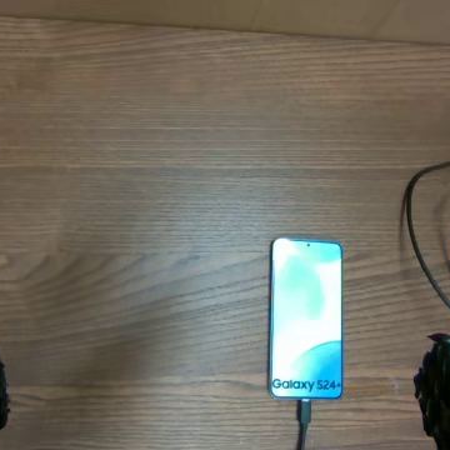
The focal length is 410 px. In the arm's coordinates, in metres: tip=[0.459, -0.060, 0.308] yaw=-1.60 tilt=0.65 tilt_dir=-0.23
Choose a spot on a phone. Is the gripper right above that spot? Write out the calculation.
Phone: at (306, 343)
Where the gripper would land: (151, 315)
Offset right in the image ≈ 0.156 m
Offset up in the image ≈ -0.025 m
Image right, in the arm's axes = (cos(yaw), sin(yaw)) = (cos(-1.60), sin(-1.60)) = (-0.029, -1.000)
Image up, in the arm's axes = (-sin(yaw), cos(yaw)) = (1.000, -0.029)
Move = offset right * image right + offset up * image up = 0.156 * (-0.029, -1.000) + (-0.025) * (1.000, -0.029) = (-0.030, -0.155) m
Target = tip + move = (0.459, -0.060) + (-0.030, -0.155) = (0.429, -0.215) m
Distance to move = sqrt((-0.030)^2 + (-0.155)^2) = 0.158 m
Lined up (within 0.02 m)? 0.158 >= 0.02, so no
